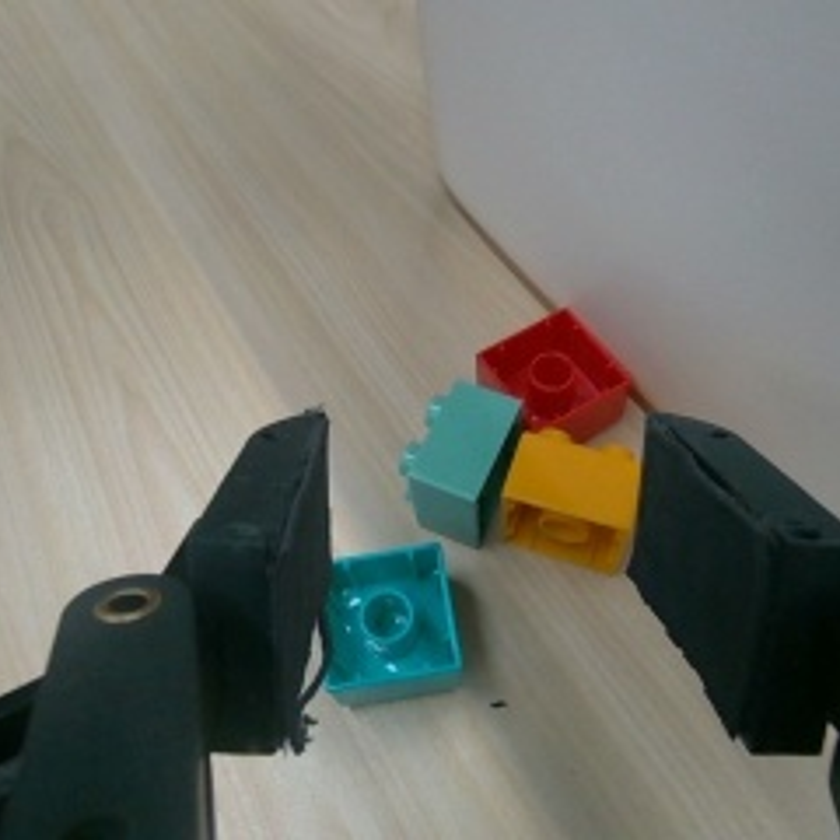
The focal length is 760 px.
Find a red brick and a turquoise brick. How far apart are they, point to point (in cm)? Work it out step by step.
Red brick: at (558, 372), depth ≈ 21.8 cm
Turquoise brick: at (386, 621), depth ≈ 18.7 cm
Gap across the image ≈ 7.9 cm
Depth gap = 21.8 - 18.7 = 3.1 cm
Distance = sqrt(gap across the image^2 + depth gap^2) = sqrt(7.9^2 + 3.1^2) = 8.5 cm
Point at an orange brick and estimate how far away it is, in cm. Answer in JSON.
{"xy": [572, 502], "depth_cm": 18.1}
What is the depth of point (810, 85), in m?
0.111
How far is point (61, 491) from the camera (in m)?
0.232
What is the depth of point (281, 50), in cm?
34.1
